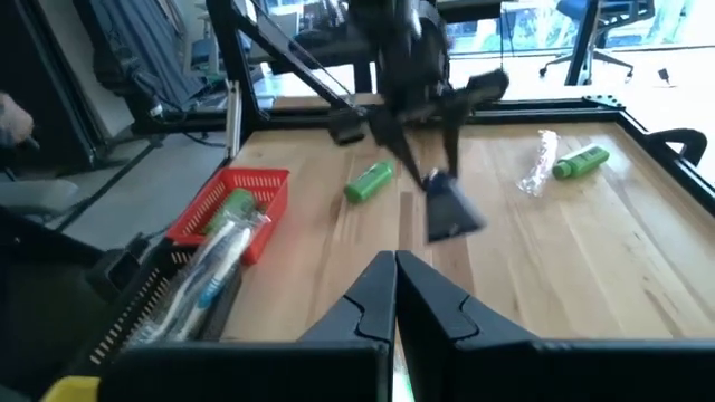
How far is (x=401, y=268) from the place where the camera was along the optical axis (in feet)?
0.297

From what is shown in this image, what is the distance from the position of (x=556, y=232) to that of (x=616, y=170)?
197mm

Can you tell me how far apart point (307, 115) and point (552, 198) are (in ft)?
1.684

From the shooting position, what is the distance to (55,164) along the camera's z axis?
8.084 ft

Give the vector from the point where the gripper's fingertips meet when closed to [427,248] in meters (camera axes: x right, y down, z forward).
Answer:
(0.069, 0.043, 0.353)

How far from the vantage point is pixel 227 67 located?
0.690 meters

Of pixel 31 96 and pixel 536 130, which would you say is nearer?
pixel 536 130

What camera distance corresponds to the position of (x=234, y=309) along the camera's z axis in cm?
40.8

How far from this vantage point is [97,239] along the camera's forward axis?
5.941 feet

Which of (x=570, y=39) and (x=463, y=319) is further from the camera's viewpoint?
(x=570, y=39)

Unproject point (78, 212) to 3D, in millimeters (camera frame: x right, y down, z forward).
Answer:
(-1616, 69, 2021)

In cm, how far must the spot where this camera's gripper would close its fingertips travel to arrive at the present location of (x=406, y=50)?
26.8

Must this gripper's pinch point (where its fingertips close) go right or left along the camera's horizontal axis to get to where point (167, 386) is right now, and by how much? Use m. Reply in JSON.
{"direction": "left", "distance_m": 0.030}

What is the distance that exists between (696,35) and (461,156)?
12.412ft

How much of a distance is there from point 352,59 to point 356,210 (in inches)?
25.60

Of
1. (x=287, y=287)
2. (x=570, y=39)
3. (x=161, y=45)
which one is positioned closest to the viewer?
(x=287, y=287)

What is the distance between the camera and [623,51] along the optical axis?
125.37 inches

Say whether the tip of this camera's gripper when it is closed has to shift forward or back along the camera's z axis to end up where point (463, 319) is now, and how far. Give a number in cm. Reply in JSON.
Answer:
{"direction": "back", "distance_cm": 4.4}

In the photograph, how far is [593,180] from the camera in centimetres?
54.8

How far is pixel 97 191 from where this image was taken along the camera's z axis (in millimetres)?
2191

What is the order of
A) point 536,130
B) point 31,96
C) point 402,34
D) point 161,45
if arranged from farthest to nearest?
point 161,45 → point 31,96 → point 536,130 → point 402,34

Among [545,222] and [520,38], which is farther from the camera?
[520,38]

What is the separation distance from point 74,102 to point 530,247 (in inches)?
116.14

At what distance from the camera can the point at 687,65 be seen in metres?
2.992

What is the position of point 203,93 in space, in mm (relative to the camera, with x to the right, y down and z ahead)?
(-1351, -902, 3023)

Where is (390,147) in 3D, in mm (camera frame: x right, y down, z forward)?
(26, -53, 366)

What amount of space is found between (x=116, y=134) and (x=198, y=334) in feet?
9.966
